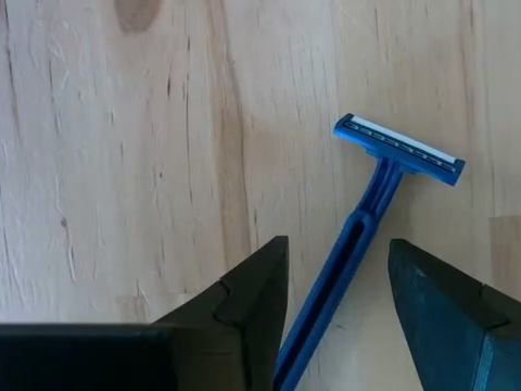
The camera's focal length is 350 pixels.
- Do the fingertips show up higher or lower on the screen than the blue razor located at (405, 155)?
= lower
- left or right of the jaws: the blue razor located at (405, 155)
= right
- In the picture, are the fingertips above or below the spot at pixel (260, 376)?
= above
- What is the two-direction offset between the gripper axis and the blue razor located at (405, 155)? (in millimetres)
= right: 20; up: 31
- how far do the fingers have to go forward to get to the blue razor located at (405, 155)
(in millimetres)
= 9
